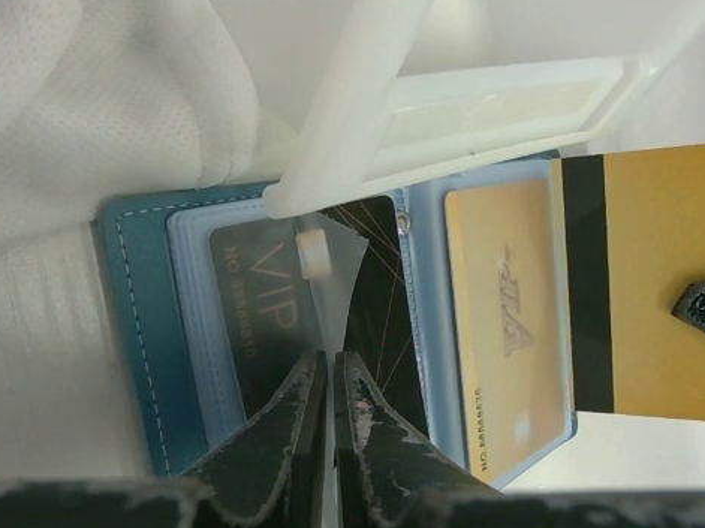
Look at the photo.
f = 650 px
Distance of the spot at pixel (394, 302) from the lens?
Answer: 16.6 centimetres
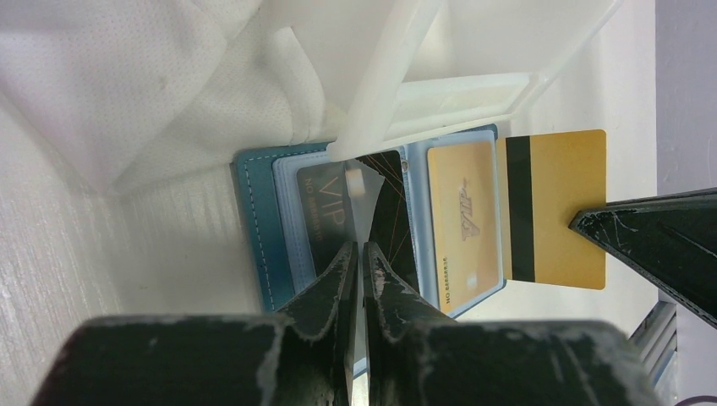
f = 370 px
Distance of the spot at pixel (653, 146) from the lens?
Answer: 43.6 centimetres
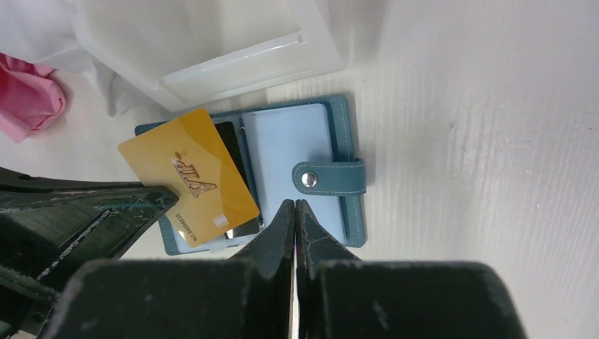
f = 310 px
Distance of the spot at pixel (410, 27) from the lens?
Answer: 16.6 centimetres
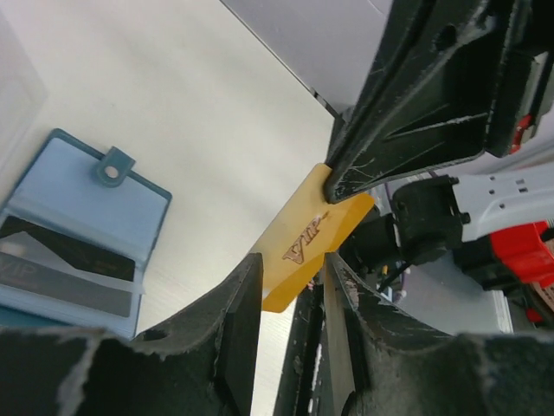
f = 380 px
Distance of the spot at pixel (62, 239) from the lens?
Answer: 25.8 centimetres
